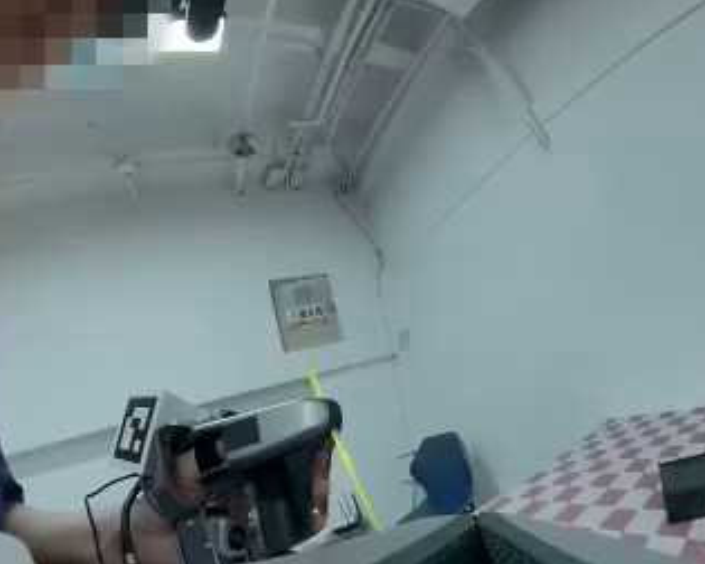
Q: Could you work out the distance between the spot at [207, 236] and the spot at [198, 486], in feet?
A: ~8.8 feet
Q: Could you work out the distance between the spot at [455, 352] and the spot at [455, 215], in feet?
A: ~2.8 feet
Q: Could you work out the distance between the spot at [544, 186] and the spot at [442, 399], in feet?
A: ~5.3 feet
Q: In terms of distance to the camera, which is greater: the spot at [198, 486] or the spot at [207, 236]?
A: The spot at [207, 236]
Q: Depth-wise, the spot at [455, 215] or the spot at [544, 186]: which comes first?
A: The spot at [544, 186]
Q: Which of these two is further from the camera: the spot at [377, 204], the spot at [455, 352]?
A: The spot at [377, 204]
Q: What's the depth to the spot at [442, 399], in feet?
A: ~7.5 feet
